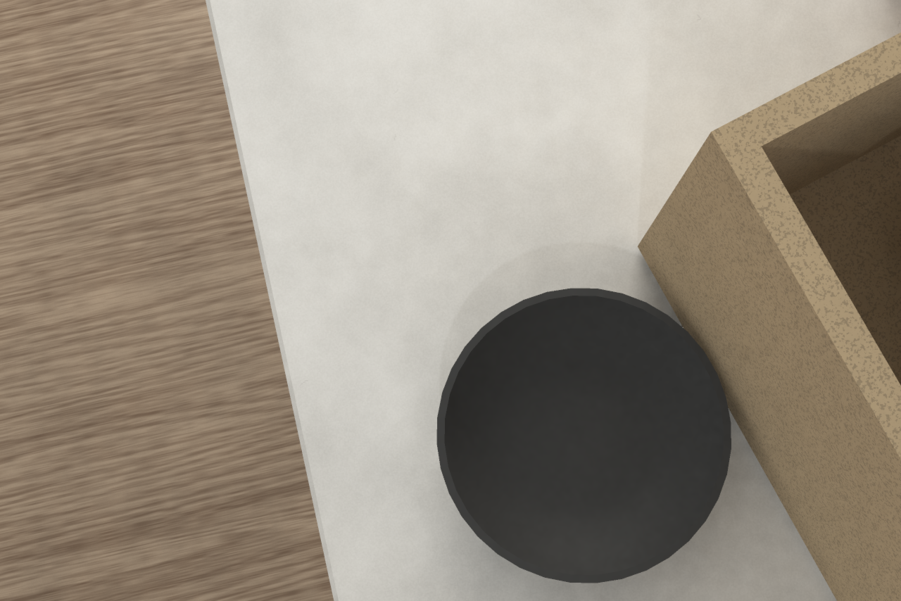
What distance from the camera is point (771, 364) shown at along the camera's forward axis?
48.0cm

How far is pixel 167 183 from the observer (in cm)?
126.5

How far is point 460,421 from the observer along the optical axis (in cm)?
55.8

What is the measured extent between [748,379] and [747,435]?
53mm

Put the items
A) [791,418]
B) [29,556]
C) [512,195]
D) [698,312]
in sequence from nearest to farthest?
1. [791,418]
2. [698,312]
3. [512,195]
4. [29,556]

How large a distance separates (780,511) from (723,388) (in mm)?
55

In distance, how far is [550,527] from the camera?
561 millimetres

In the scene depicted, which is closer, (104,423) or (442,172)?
(442,172)

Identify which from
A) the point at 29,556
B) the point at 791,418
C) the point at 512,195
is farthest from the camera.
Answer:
the point at 29,556

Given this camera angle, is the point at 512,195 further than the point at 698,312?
Yes

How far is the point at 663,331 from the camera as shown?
0.558 metres

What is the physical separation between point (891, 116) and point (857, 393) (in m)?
0.142

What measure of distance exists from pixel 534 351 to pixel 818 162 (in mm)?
131

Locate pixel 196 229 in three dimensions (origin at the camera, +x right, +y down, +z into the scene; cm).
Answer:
(-22.2, -6.2, 125.9)

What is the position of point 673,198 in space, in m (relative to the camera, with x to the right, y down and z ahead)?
(0.077, -0.035, 0.492)

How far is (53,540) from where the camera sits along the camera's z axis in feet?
3.991

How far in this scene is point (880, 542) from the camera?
46.2cm

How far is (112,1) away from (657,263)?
0.860 meters

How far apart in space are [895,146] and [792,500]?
15.3cm

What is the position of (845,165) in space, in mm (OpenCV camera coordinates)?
(161, -55, 586)

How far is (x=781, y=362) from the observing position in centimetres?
46.7

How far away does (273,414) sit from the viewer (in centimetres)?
123.3

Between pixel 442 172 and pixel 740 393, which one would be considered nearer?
pixel 740 393
